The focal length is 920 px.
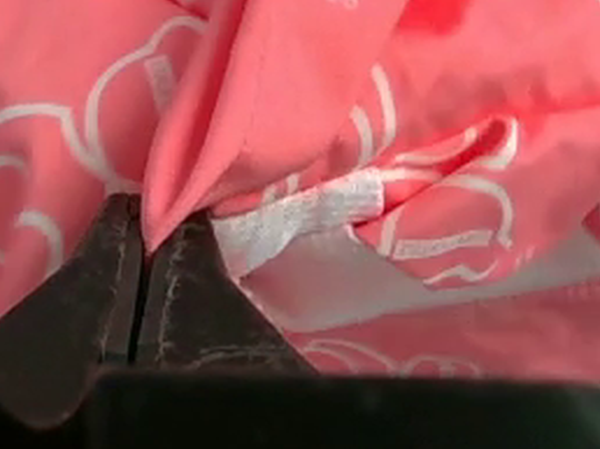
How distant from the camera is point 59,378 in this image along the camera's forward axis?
7.8cm

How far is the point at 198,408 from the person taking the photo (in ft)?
0.11

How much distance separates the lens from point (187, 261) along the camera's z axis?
0.11 metres

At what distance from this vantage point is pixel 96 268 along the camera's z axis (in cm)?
10.8

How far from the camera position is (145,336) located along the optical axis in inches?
3.56

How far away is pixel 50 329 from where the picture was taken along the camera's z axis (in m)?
0.09

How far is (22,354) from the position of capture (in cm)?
8.3

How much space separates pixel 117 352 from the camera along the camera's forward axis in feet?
0.28
